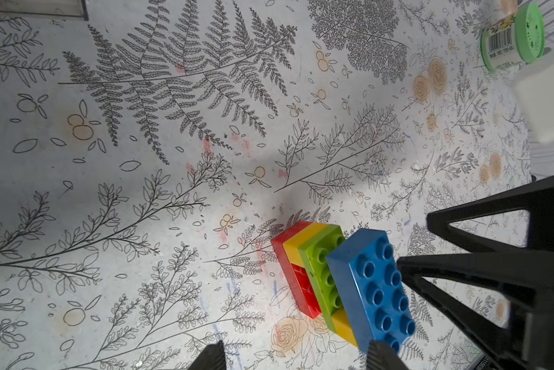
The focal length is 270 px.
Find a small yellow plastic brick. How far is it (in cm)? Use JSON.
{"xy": [301, 237], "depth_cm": 18.6}
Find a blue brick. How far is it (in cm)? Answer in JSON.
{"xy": [362, 262], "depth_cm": 13.7}
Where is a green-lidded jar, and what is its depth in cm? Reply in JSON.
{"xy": [513, 42], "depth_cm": 35.1}
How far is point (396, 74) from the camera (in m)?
0.285
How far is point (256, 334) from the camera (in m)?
0.201
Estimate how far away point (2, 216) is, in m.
0.129
